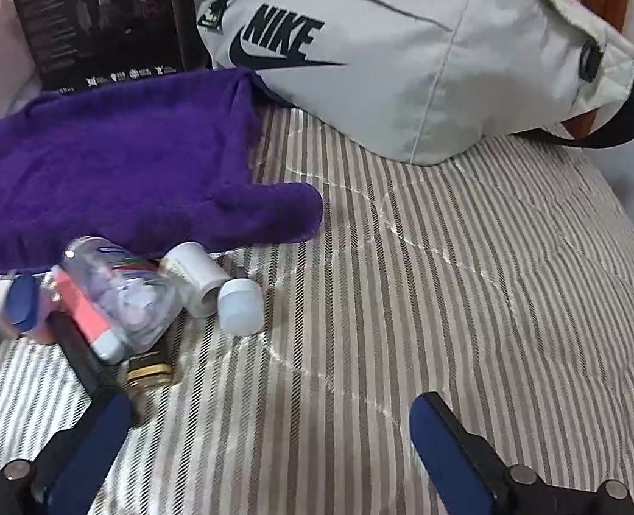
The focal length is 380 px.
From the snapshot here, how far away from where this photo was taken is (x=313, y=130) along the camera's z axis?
318 millimetres

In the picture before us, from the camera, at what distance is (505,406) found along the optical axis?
6.57 inches

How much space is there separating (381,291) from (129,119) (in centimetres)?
29.7

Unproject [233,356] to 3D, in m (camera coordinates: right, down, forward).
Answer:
(-0.041, 0.049, 0.179)

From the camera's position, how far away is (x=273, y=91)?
0.325m

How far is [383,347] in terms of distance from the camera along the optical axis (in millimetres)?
187

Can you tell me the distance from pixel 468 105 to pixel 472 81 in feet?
0.081

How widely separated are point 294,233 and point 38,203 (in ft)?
0.725

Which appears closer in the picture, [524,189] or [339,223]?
[339,223]

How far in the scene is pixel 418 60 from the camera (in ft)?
0.714

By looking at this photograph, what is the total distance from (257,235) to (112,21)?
0.351 meters

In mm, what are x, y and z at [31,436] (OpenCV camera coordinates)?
(-147, 91, 136)

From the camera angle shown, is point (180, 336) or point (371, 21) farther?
point (371, 21)

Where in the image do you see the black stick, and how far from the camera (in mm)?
(84, 357), 157 mm

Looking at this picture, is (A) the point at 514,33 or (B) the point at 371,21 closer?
(A) the point at 514,33

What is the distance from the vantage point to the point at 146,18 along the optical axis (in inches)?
13.09

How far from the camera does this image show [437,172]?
0.289 meters

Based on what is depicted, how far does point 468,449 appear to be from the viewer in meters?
0.079
